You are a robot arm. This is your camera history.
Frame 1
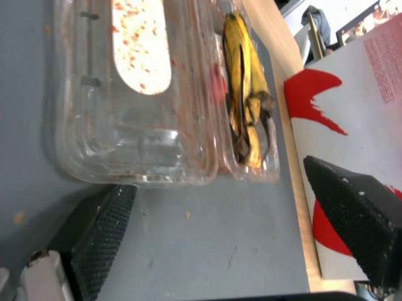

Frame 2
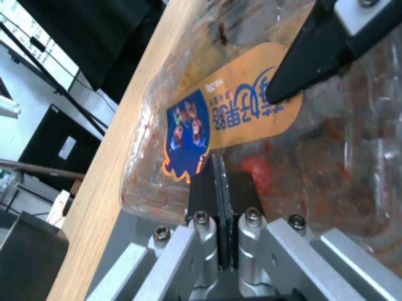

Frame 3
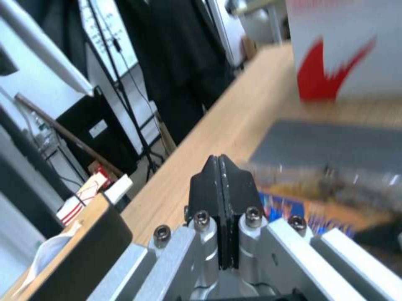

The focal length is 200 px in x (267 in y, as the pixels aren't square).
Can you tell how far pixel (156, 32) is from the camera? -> 88.5 centimetres
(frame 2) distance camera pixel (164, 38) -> 36.9 centimetres
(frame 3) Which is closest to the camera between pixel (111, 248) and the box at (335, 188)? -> the box at (335, 188)
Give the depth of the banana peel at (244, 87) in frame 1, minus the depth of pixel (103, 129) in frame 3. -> -202.3 centimetres
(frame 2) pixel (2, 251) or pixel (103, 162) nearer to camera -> pixel (2, 251)
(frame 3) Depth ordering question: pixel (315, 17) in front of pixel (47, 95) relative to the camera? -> yes
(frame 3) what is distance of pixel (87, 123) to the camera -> 213.7 centimetres
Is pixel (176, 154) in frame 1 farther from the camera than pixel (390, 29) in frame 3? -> no
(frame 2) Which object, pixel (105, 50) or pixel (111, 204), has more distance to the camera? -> pixel (105, 50)
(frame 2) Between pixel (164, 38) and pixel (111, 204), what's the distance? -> 23.7 centimetres
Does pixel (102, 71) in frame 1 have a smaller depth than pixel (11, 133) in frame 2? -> yes
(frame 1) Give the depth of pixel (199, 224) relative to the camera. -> 15.2 centimetres
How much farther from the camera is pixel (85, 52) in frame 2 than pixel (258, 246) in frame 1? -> 62.6 centimetres
